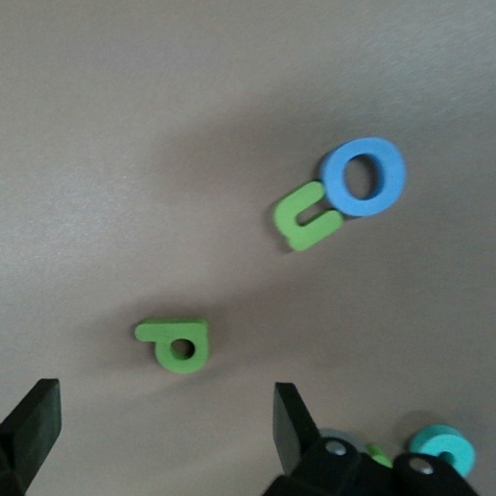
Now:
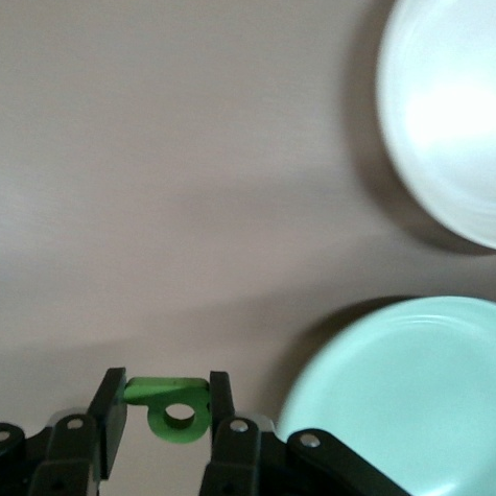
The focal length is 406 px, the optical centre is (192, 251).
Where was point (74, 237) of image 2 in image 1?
out of view
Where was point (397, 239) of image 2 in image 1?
out of view
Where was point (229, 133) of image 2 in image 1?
out of view
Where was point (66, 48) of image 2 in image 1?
out of view
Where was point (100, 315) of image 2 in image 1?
out of view
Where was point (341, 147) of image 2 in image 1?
out of view
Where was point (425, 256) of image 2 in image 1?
out of view
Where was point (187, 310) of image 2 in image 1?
out of view
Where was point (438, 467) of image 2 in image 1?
out of view
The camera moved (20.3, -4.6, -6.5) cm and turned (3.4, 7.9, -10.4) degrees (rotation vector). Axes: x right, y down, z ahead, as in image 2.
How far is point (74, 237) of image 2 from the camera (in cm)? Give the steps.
In image 1: out of view, so can't triangulate
Estimated depth ≈ 24.8 cm
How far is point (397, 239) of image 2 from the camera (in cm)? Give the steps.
In image 1: out of view, so can't triangulate
Estimated depth ≈ 26.3 cm
